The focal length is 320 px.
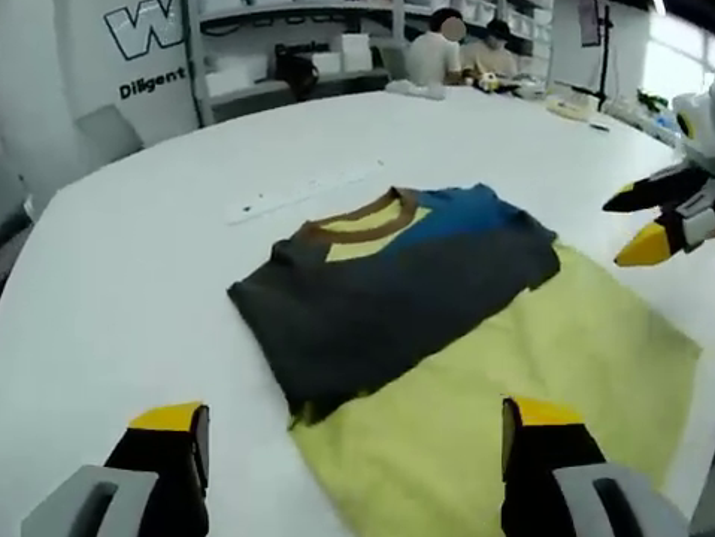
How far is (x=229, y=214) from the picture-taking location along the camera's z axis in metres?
0.39

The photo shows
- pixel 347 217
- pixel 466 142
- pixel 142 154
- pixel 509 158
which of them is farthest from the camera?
pixel 142 154

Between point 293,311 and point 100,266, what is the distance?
302mm

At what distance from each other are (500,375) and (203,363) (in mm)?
227

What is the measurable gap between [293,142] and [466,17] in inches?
113.07

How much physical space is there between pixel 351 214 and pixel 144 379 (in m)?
0.28

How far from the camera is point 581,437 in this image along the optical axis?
2.71 inches

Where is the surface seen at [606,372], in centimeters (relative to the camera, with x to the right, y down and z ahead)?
(20.8, 8.7, 19.3)

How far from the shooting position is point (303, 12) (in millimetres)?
2006

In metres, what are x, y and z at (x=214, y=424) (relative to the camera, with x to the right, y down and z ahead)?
(-0.099, 0.109, 0.184)

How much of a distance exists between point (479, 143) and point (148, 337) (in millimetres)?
643

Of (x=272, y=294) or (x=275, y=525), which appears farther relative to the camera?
(x=272, y=294)

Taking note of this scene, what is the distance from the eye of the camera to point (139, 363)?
218 mm

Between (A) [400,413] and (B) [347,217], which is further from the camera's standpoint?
(B) [347,217]

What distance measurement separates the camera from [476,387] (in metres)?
0.20

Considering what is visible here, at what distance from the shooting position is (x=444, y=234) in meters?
0.32

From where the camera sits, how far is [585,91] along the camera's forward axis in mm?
1336

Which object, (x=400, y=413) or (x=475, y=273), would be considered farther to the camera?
(x=475, y=273)

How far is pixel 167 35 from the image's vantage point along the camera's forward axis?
1.53 meters

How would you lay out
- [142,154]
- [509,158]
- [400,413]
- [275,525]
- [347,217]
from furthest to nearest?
1. [142,154]
2. [509,158]
3. [347,217]
4. [400,413]
5. [275,525]

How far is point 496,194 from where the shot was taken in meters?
0.38

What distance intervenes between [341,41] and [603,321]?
2.42 meters

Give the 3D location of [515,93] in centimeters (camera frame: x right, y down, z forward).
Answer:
(70.0, -76.7, 111.1)
